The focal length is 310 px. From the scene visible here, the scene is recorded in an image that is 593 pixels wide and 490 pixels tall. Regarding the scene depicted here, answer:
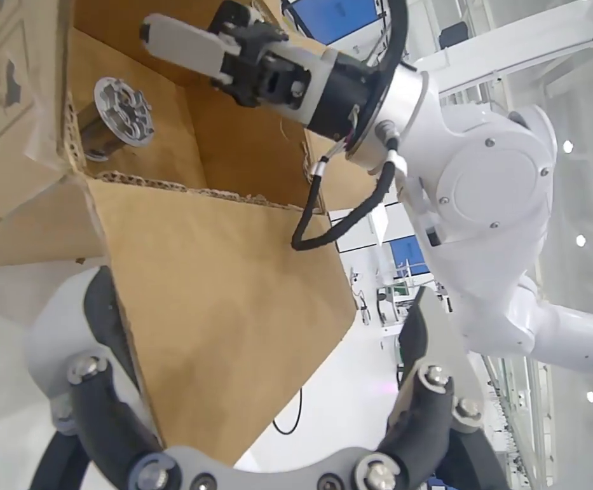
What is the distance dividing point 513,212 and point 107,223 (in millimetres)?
247

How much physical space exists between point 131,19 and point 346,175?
0.288m

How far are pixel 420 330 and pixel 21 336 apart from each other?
0.250m

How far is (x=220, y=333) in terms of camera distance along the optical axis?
0.135 meters

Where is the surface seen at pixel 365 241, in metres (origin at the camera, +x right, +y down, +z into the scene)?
(0.725, -0.030, 3.292)

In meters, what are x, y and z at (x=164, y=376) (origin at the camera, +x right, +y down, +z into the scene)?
(-0.047, 0.046, 0.099)

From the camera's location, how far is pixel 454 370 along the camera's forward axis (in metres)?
0.089

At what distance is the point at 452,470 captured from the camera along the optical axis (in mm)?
76

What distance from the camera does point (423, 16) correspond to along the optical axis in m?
5.331

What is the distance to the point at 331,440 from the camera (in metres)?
2.136

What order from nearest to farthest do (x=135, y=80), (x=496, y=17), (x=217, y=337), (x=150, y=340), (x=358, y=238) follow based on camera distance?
(x=150, y=340)
(x=217, y=337)
(x=135, y=80)
(x=358, y=238)
(x=496, y=17)

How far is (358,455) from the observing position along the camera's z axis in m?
0.059

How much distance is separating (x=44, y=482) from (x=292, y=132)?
0.381 meters

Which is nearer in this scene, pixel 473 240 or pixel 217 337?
pixel 217 337

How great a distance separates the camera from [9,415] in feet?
0.539

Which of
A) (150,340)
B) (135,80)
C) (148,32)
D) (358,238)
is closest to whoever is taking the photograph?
(150,340)

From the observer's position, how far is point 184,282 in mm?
124

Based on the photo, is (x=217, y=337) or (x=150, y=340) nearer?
(x=150, y=340)

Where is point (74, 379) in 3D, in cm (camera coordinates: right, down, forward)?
(-5.3, 3.2, 6.4)

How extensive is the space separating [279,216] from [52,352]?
0.177 metres

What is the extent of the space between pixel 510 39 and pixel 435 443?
6183 mm

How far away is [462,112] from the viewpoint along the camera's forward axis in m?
0.215

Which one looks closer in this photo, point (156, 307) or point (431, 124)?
point (156, 307)
